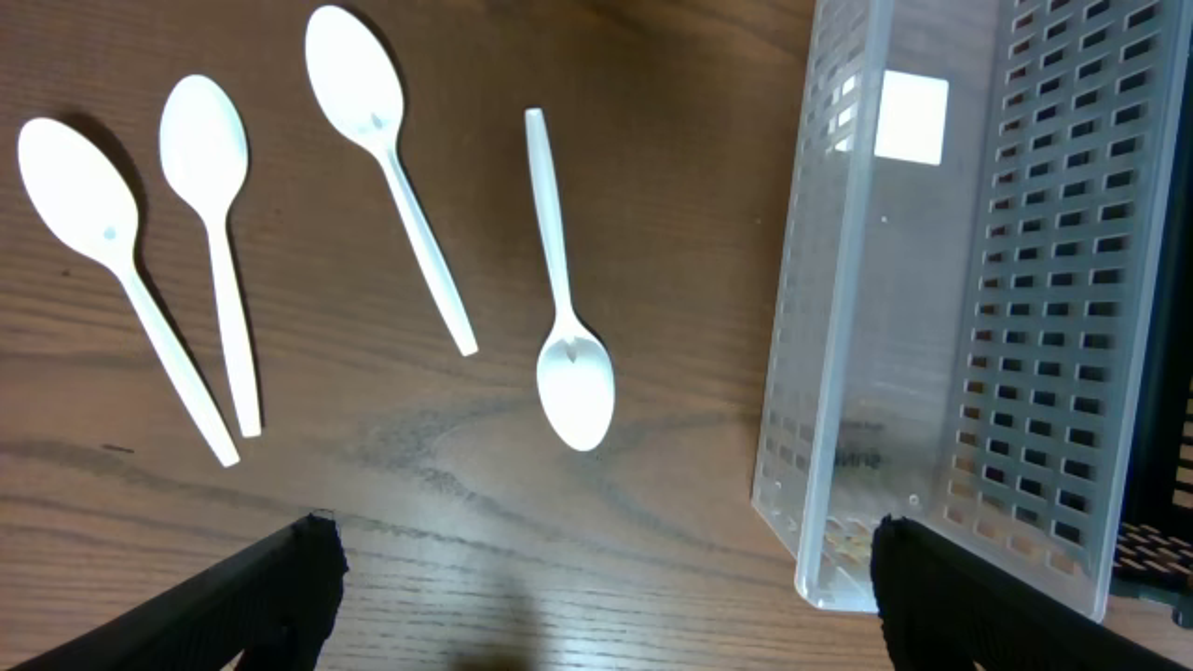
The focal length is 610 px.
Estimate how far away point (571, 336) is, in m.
0.301
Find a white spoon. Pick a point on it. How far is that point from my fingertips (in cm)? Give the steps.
Where the fingertips would meet: pixel (595, 551), depth ≈ 9.5 cm
White spoon: pixel (200, 136), depth ≈ 27.4 cm
Ahead = object depth - fingertip depth = 27.4 - 9.5 = 17.9 cm
Right of the fingertips ≈ -18.3 cm
Down from the fingertips ≈ -12.5 cm
Distance = √(ahead² + right² + down²) = √(17.9² + (-18.3)² + (-12.5)²) = 28.5 cm
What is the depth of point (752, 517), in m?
0.319
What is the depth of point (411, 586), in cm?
29.8
